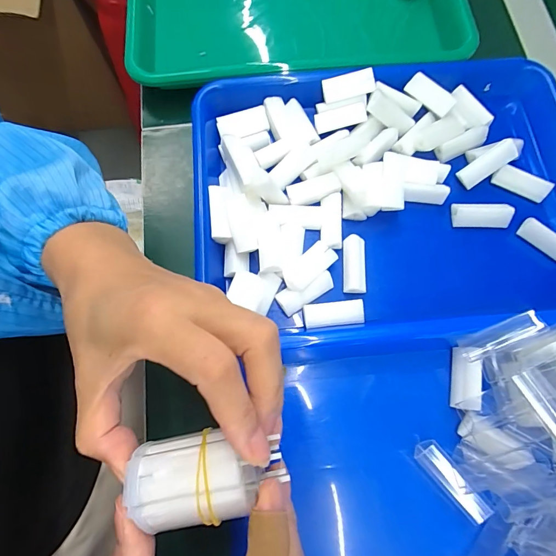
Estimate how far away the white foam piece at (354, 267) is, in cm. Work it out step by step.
Endpoints: (354, 234), (354, 293)
True size: about 4.9 cm
Apparent size = 293 - 234 = 59 px
Focal length: about 360 px
Distance = focal length * true size / apparent size = 360 * 4.9 / 59 = 29.9 cm
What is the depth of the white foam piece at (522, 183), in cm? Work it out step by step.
Endpoints: (495, 172), (548, 194)
True size: about 5.0 cm
Apparent size = sqrt((548 - 495)^2 + (194 - 172)^2) = 57 px
Distance = focal length * true size / apparent size = 360 * 5.0 / 57 = 31.6 cm
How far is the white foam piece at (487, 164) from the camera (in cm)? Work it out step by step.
Endpoints: (459, 180), (517, 142)
True size: about 6.0 cm
Apparent size = sqrt((517 - 459)^2 + (180 - 142)^2) = 69 px
Distance = focal length * true size / apparent size = 360 * 6.0 / 69 = 31.3 cm
